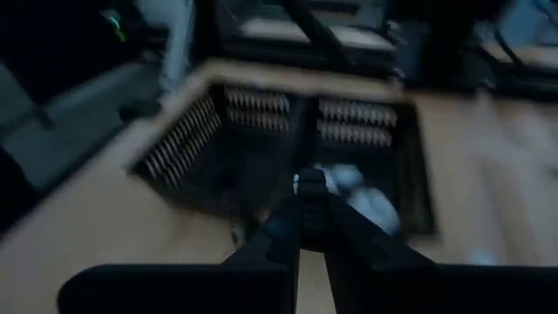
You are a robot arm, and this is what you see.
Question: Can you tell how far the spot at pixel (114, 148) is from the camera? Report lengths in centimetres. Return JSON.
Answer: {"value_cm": 32.3}

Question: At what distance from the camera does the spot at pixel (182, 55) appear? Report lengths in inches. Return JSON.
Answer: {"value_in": 16.6}

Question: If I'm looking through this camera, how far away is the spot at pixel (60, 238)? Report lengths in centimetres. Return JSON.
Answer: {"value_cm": 24.1}

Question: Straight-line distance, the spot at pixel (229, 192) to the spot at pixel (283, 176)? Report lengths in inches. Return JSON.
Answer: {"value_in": 2.7}

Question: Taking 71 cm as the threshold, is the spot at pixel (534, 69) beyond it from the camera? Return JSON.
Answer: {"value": false}

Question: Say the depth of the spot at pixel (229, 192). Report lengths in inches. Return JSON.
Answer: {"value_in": 10.6}

